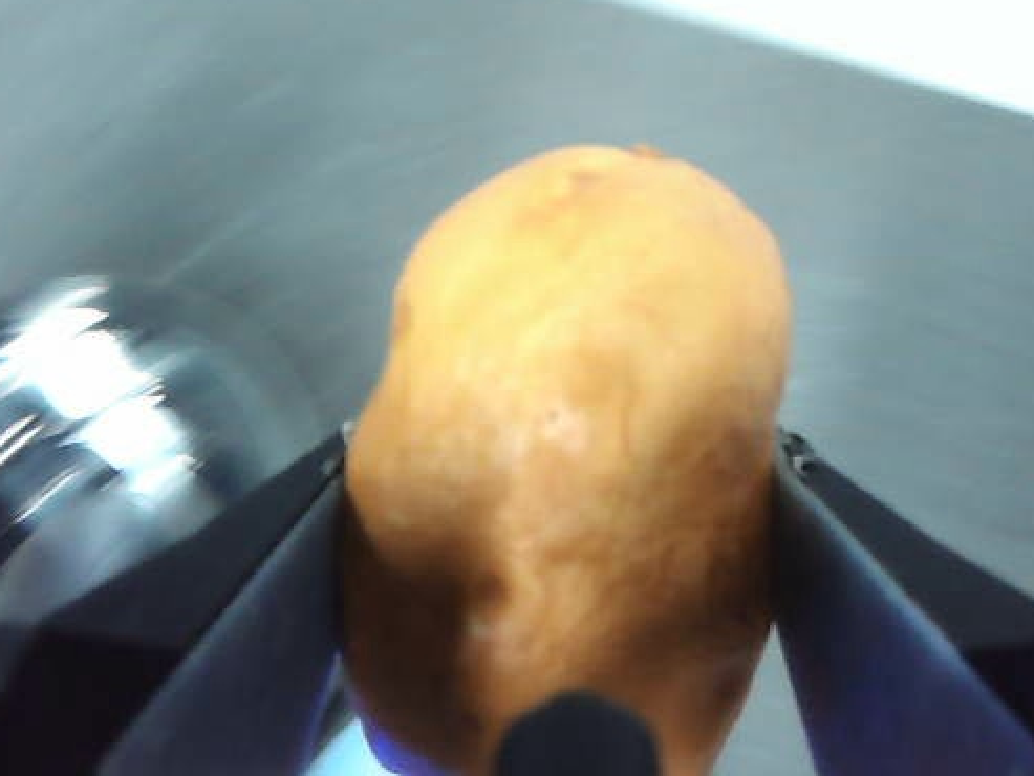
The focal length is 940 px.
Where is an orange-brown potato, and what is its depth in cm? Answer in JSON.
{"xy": [561, 451], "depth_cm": 9.1}
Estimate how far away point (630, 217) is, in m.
0.105
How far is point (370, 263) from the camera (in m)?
0.614
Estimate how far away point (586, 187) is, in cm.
10.9
